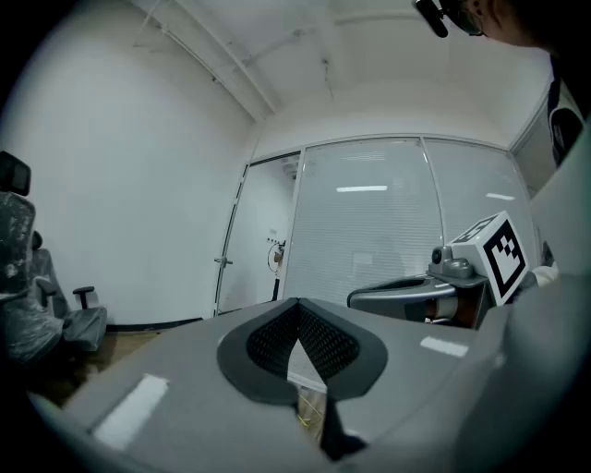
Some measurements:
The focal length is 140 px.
Need depth of the handle at (222, 260) from the camera.
A) 32.4 inches
B) 16.1 inches
A) 32.4 inches
State how much farther from the camera the door at (233, 235) is than the spot at pixel (371, 127).
A) 18.9 inches
B) 9.4 inches
A) 18.9 inches
What depth would a depth sensor at the camera report for the spot at pixel (335, 148)?
A) 79.6 inches
B) 48.0 inches
B) 48.0 inches
Say whether the spot at pixel (369, 224) sits closer to the lens than the spot at pixel (355, 157) does.
A) No
B) Yes
B) Yes
